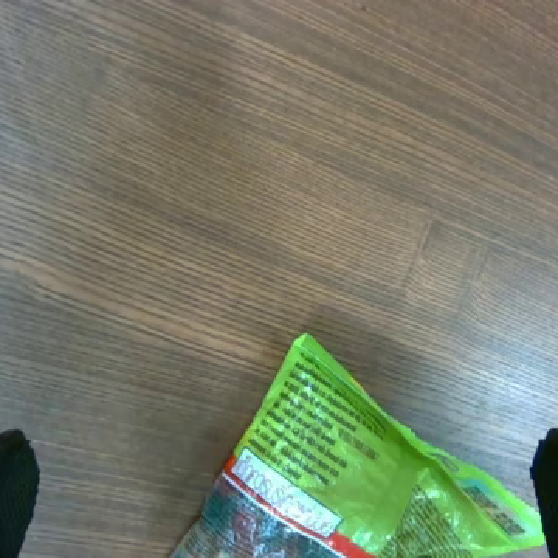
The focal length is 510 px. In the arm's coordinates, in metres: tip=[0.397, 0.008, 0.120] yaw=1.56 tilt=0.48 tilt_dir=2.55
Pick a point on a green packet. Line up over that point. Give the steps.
Green packet: at (334, 487)
Spot straight below the gripper: (201, 337)
Gap right in the image ≈ 0.051 m
Gap up in the image ≈ -0.058 m
Image right, in the arm's axes = (cos(yaw), sin(yaw)) = (cos(1.56), sin(1.56)) = (0.011, 1.000)
Image up, in the arm's axes = (-sin(yaw), cos(yaw)) = (-1.000, 0.011)
Move = gap right × image right + gap up × image up = 0.051 × (0.011, 1.000) + (-0.058) × (-1.000, 0.011) = (0.059, 0.050) m
Goal = tip + move = (0.397, 0.008) + (0.059, 0.050) = (0.456, 0.058) m
Length of the move = √(0.059² + 0.050²) = 0.077 m
Lined up already (within 0.02 m)? 0.077 ≥ 0.02, so no
